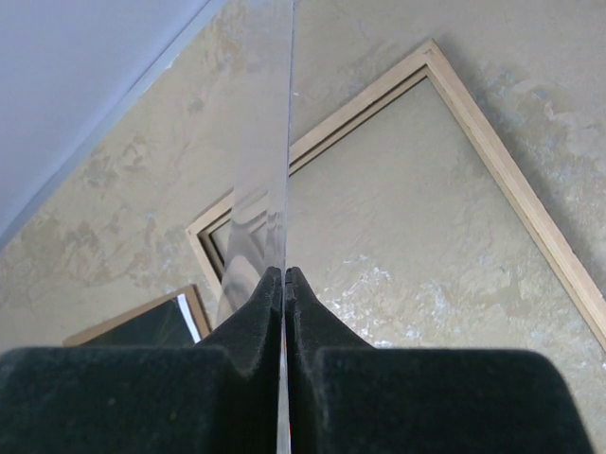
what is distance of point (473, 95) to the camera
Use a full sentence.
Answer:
The camera is separated from point (473, 95) by 36.3 centimeters.
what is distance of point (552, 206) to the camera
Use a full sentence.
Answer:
The camera is separated from point (552, 206) by 34.3 centimeters.
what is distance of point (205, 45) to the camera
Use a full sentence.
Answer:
The camera is separated from point (205, 45) by 48.0 centimeters.
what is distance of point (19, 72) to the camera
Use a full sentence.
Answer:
The camera is separated from point (19, 72) by 44.0 centimeters.
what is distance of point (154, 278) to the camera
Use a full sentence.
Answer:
The camera is separated from point (154, 278) by 54.5 centimeters.
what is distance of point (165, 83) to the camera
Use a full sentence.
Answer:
The camera is separated from point (165, 83) by 51.2 centimeters.
